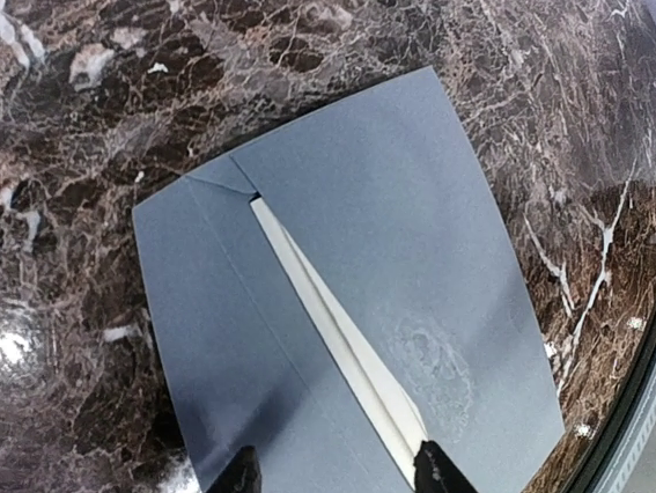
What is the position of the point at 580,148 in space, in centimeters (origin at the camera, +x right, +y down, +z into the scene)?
(15.6, -6.1, 20.7)

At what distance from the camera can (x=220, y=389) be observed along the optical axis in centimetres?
11.3

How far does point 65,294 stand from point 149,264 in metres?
0.027

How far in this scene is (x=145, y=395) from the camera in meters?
0.104

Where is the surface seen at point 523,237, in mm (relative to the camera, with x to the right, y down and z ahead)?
(95, -4, 177)

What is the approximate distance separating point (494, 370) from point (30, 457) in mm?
184

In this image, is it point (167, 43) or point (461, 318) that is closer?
point (167, 43)

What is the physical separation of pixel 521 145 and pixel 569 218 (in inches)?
2.22

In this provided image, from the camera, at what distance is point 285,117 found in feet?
0.415

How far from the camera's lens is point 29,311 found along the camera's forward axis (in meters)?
0.091

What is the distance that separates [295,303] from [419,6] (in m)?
0.140

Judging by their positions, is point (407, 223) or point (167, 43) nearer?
point (167, 43)

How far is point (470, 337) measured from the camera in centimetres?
15.5

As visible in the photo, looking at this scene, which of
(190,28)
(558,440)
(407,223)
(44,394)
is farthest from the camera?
(558,440)

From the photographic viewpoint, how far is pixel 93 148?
100 mm

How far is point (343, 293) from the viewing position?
13.1 cm

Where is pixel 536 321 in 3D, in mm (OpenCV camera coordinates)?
(104, 37, 178)

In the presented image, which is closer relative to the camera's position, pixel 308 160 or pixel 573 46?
pixel 308 160

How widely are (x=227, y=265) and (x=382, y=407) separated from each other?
75mm

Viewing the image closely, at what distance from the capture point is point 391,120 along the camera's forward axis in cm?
14.2

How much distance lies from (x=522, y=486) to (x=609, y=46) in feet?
1.119

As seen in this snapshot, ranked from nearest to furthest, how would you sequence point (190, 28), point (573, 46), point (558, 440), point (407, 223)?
point (190, 28)
point (407, 223)
point (558, 440)
point (573, 46)

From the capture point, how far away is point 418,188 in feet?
0.482
